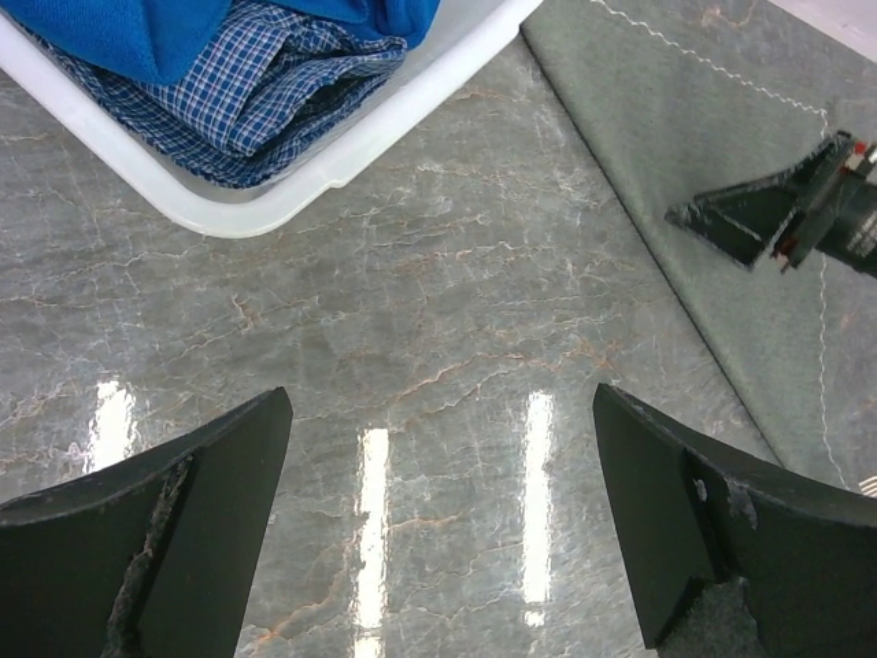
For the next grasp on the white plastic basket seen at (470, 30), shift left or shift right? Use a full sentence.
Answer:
Aligning the TCP with the white plastic basket seen at (470, 30) requires a shift to the right.
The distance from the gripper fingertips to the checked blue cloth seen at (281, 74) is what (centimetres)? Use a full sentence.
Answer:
Right now, the checked blue cloth seen at (281, 74) is 21.3 centimetres from the gripper tips.
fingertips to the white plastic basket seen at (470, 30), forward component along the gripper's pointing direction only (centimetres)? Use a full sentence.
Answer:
The approach depth from the fingertips to the white plastic basket seen at (470, 30) is about 21.5 centimetres.
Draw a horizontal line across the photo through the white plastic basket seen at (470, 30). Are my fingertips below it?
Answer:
Yes.
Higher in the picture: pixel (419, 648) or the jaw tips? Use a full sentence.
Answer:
The jaw tips are higher in the picture.
